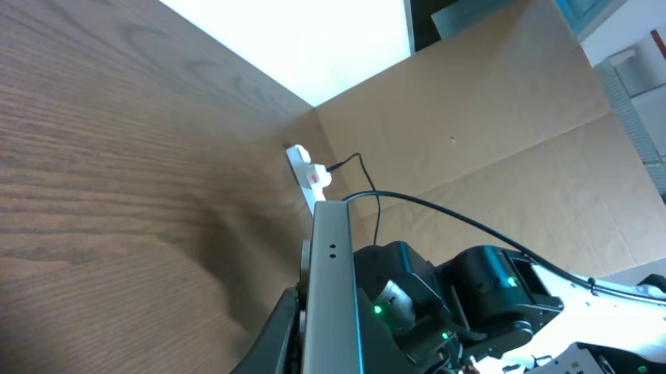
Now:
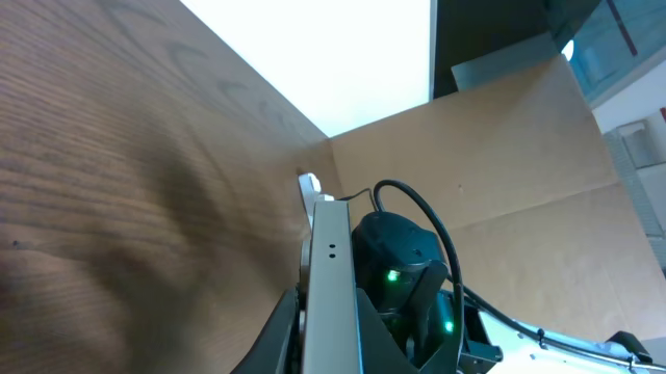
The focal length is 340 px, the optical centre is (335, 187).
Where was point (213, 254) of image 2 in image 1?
[205, 237]
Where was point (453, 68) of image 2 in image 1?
[432, 15]
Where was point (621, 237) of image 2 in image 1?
[618, 167]
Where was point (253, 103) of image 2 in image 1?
[227, 79]
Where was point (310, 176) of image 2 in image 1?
[298, 147]
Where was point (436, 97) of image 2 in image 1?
[418, 49]
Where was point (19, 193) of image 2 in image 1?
out of view
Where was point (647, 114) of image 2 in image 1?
[637, 40]
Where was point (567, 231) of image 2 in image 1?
[564, 168]
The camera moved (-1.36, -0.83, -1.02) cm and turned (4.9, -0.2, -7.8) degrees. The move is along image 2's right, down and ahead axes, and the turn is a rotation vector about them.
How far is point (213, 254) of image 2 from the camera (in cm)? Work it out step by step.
In image 1: (205, 237)
Lens distortion: small
Corrected for the turn = (205, 237) rotated by (-4.9, 0.2, 7.8) degrees = (197, 249)
Shift in x = 197 - 213 = -16 px
Pixels from centre = 197 - 335 = -138 px
Depth = (focal length · move right - pixels from centre · move ahead) / shift = (340 · (-1.36) - (-138) · (-1.02)) / (-16) = (-462.4 - 140.76) / (-16) = -603.16 / (-16) = 37.7 cm
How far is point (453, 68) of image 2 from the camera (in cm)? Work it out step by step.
In image 1: (432, 15)
Lens distortion: small
Corrected for the turn = (432, 15) rotated by (-4.9, 0.2, 7.8) degrees = (449, 64)
Shift in x = 449 - 453 = -4 px, too small to triangulate
Depth by eye ≈ 107.1 cm
